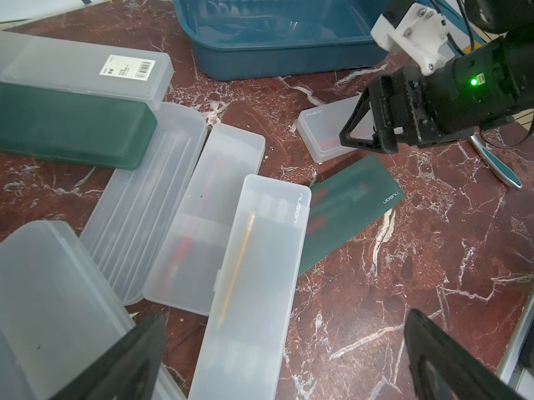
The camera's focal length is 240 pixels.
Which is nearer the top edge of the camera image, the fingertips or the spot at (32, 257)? The spot at (32, 257) is closer to the top edge than the fingertips.
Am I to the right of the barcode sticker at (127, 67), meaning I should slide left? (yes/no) Yes.
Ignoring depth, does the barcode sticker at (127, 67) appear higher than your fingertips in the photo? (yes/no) Yes.
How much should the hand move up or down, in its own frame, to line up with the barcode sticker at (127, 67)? Go 7.2 centimeters up.
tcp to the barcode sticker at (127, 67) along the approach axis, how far Around 25.6 centimeters forward.
